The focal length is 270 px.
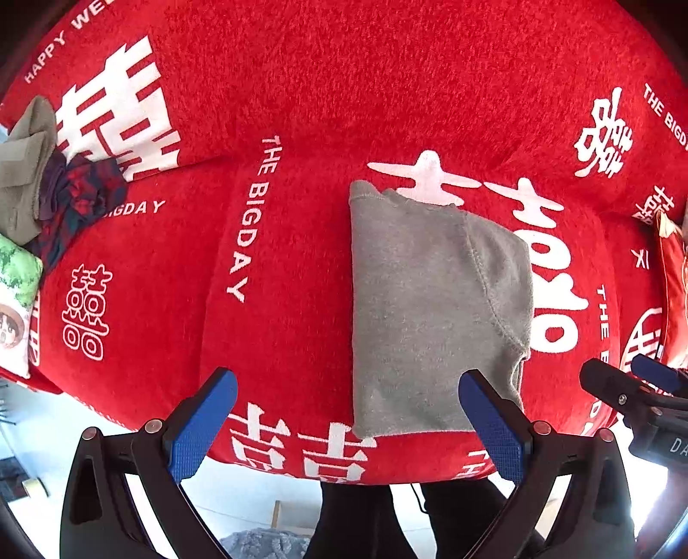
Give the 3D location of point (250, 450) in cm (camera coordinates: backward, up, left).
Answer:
(-31.0, -22.1, 13.5)

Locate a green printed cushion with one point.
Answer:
(15, 297)

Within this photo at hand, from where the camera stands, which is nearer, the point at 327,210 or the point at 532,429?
the point at 532,429

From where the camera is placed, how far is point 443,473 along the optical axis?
0.991 ft

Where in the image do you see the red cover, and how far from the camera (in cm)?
(301, 108), 29.9 cm

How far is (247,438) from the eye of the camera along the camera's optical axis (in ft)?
1.01

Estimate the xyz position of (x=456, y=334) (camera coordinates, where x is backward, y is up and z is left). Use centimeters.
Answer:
(-26.8, -4.5, -12.0)

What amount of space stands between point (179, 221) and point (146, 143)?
0.18 metres

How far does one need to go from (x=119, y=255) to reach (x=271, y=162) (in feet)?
1.05

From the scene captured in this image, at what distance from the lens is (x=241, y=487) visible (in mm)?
724

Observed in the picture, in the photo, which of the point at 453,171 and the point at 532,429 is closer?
the point at 532,429

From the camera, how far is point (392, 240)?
0.29m

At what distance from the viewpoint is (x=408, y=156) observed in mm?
375

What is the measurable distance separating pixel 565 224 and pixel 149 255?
73.5cm

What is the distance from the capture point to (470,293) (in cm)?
27.9

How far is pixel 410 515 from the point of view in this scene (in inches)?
27.29

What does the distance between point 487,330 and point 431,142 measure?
28.8 centimetres

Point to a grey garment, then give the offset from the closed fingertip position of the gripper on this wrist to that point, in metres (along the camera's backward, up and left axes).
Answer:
(434, 310), offset (-0.141, 0.017, -0.095)

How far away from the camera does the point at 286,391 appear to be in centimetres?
30.6

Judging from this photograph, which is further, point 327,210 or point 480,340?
point 327,210
